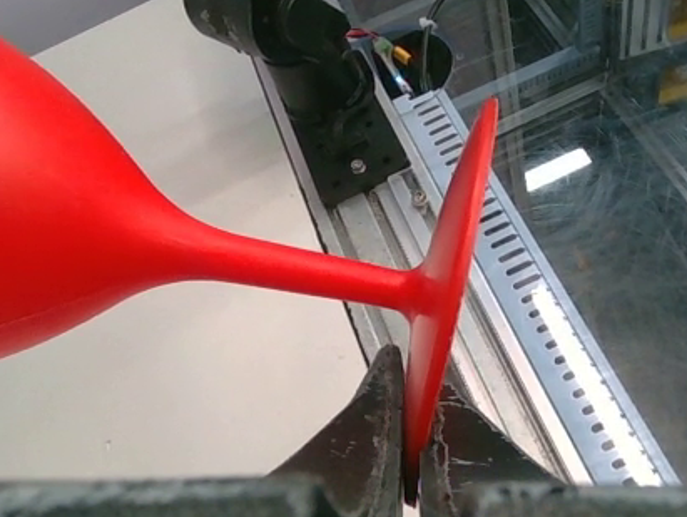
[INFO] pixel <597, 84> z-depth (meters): 0.454
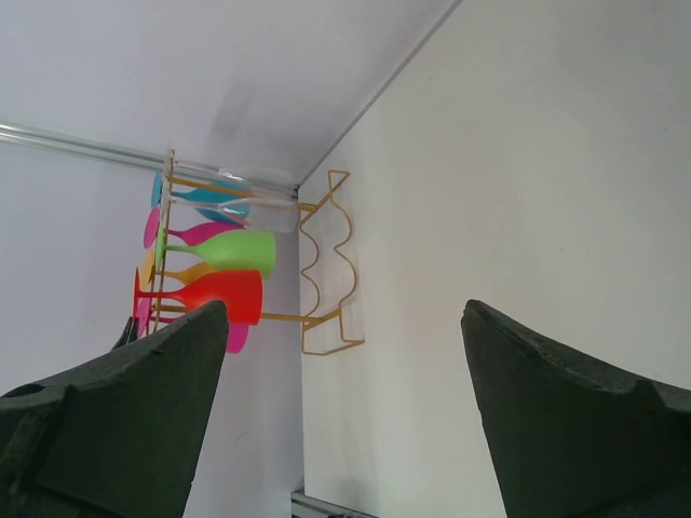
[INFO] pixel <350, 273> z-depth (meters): 0.797
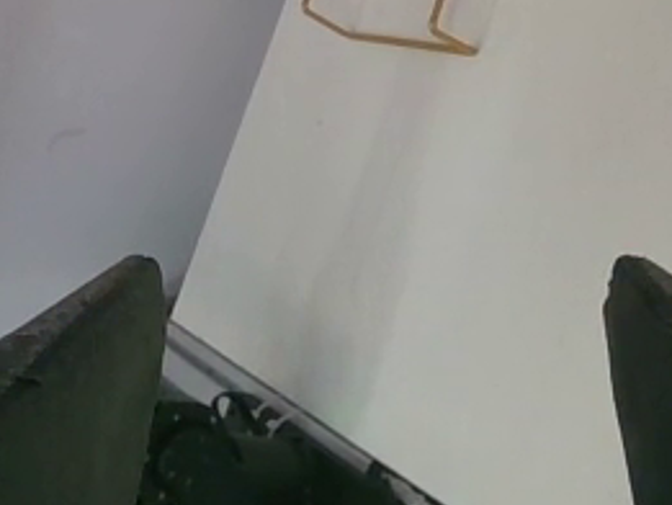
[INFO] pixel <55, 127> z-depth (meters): 0.855
